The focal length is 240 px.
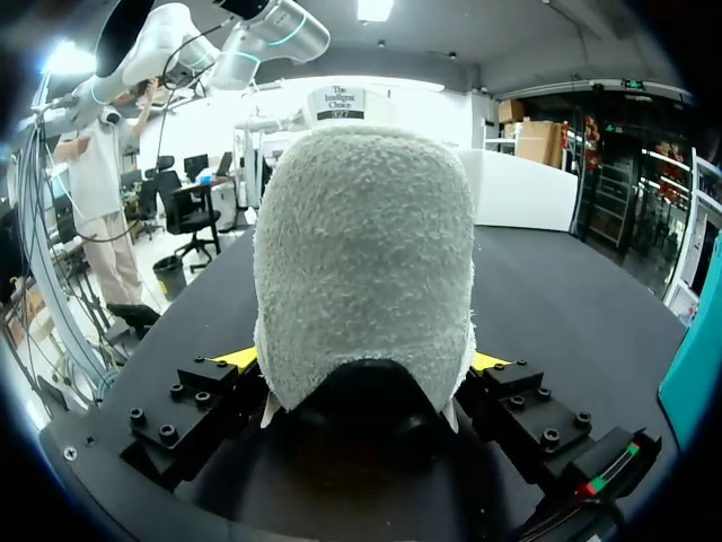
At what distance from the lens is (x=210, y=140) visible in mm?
3736

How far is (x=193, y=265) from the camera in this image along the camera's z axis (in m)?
1.713

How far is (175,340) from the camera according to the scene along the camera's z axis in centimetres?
13.4

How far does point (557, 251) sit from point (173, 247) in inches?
131.82

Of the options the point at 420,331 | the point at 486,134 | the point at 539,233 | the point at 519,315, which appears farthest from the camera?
the point at 486,134

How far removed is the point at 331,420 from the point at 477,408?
0.053 m

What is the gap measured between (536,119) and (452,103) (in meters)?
1.833

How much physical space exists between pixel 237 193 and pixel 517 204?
2.126 m

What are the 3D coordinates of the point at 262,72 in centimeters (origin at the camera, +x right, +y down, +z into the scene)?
(-207.8, -400.3, 339.6)

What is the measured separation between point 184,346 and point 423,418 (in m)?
0.166

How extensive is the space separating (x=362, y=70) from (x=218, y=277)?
16.837 ft

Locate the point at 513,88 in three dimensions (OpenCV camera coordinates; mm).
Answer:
(2937, -3458, 2960)

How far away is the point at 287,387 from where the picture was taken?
0.060 meters

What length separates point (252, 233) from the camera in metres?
0.351

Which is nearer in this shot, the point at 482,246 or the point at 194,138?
the point at 482,246

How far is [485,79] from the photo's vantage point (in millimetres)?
3419

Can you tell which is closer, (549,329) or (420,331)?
(420,331)

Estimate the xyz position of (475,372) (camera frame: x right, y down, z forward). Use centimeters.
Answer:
(4.2, 3.9, 7.6)

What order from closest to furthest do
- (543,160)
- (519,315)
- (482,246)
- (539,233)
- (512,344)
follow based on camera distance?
(512,344), (519,315), (482,246), (539,233), (543,160)

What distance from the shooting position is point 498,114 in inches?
154.71

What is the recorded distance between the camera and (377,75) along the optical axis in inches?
142.42

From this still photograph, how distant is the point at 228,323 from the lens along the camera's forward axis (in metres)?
0.159

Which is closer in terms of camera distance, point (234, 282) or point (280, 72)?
point (234, 282)
